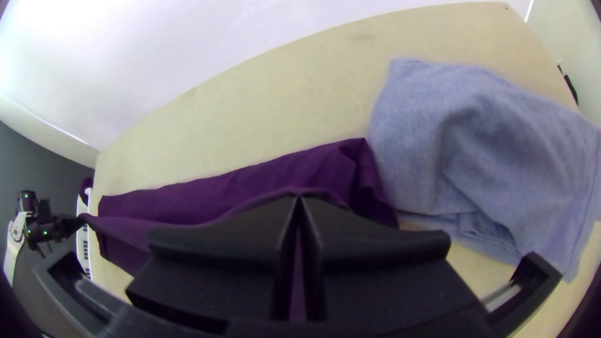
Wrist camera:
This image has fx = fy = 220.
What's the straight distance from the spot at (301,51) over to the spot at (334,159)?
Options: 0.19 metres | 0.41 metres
0.19 metres
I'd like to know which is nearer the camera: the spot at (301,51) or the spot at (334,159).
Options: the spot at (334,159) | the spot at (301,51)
the spot at (334,159)
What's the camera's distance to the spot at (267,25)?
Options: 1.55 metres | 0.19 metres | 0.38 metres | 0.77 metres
0.38 metres
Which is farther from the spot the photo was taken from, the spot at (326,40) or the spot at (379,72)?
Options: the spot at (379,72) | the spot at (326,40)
the spot at (326,40)
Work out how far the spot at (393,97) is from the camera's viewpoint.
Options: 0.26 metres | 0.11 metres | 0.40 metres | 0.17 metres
0.17 metres
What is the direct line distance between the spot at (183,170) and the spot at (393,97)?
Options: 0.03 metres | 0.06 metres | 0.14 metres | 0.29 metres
0.29 metres
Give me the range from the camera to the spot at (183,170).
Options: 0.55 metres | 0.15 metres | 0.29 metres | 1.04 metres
0.29 metres
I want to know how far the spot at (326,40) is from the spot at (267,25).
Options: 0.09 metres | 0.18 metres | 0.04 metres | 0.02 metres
0.18 metres
